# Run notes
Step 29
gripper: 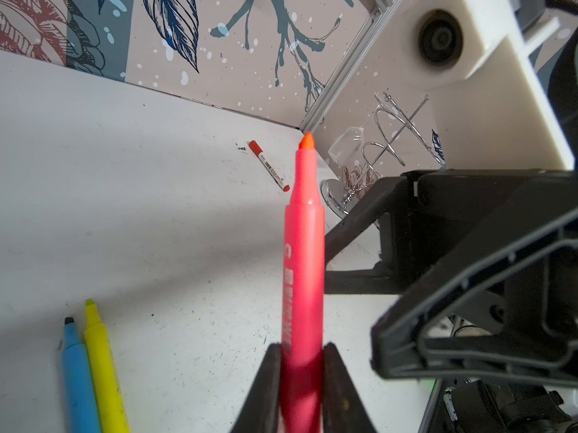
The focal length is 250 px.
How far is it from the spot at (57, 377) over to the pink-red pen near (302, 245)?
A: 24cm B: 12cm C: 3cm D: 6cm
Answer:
A
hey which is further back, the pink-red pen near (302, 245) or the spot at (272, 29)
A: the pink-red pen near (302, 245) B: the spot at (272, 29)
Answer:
B
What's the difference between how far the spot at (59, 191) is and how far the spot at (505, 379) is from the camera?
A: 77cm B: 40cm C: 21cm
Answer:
C
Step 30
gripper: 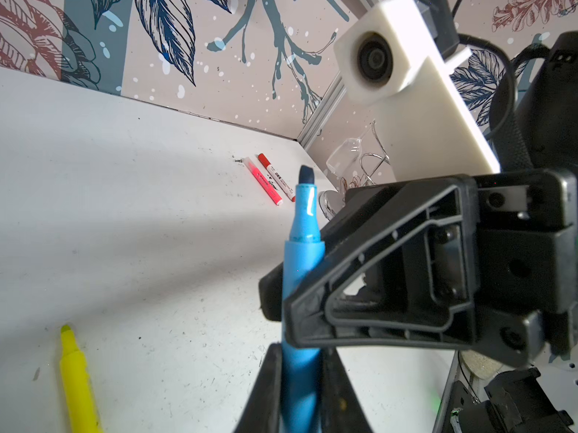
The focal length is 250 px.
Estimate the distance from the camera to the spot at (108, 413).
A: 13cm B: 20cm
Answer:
B
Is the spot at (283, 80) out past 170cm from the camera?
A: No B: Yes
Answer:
A
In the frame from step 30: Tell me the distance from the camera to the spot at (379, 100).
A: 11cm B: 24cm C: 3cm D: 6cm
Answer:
A
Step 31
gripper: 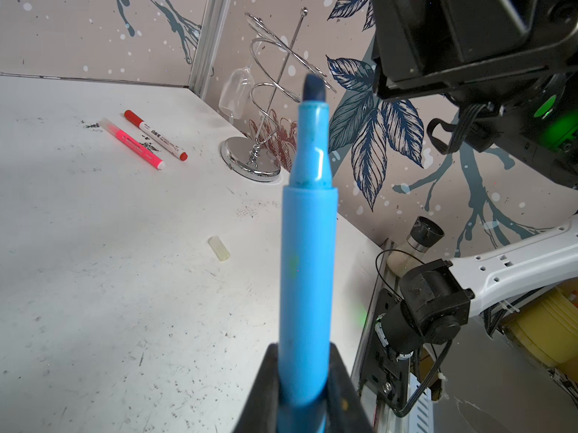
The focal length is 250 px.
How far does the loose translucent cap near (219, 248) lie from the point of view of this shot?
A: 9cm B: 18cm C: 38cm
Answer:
C
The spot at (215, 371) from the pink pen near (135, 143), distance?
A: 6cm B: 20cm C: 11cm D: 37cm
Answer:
D
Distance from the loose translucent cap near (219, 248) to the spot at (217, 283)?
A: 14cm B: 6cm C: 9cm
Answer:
B
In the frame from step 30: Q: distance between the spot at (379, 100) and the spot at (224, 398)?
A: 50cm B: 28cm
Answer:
B
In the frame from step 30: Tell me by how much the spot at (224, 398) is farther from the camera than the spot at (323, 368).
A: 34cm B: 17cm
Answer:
B
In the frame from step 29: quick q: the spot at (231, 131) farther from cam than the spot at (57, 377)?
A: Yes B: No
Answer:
A
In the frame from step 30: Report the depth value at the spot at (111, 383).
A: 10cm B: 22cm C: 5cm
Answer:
B
